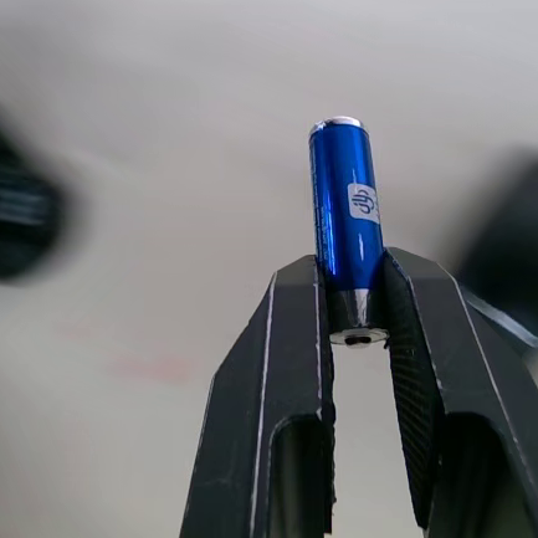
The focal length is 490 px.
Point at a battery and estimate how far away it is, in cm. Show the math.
Location: (348, 234)
Endpoints: (316, 233), (380, 229)
Apparent size = √((380 − 316)² + (233 − 229)²) = 64 px
Real size ≈ 1.3 cm
Distance from the camera = focal length × real size ÷ apparent size = 490 × 1.3 ÷ 64 = 10.0 cm
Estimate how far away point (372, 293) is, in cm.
9.1
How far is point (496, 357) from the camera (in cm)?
6.4
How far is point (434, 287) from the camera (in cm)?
7.8
